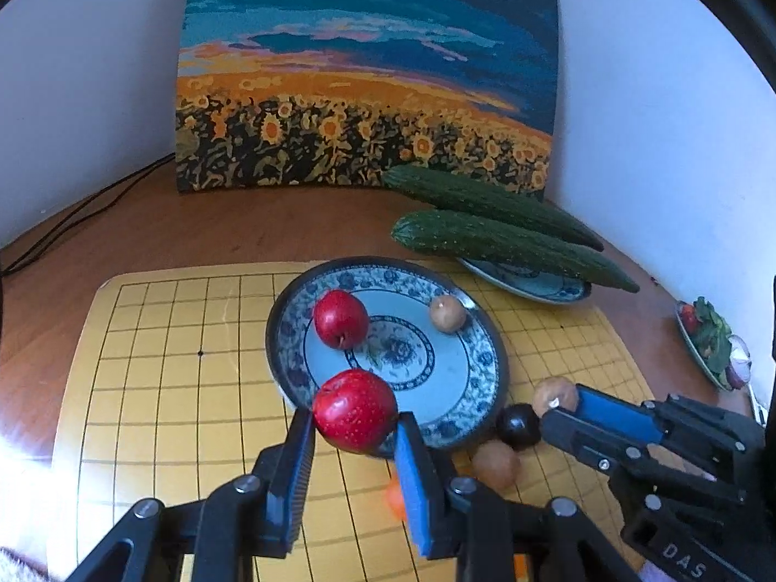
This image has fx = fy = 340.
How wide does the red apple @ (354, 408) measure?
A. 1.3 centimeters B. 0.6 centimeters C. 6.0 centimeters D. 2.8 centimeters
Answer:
D. 2.8 centimeters
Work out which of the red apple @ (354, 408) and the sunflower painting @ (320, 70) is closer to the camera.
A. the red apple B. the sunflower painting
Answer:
A. the red apple
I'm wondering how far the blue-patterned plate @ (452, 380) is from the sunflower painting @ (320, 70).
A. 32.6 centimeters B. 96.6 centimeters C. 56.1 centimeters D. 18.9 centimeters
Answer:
A. 32.6 centimeters
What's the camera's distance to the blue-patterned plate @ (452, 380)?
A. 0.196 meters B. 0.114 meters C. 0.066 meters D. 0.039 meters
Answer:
A. 0.196 meters
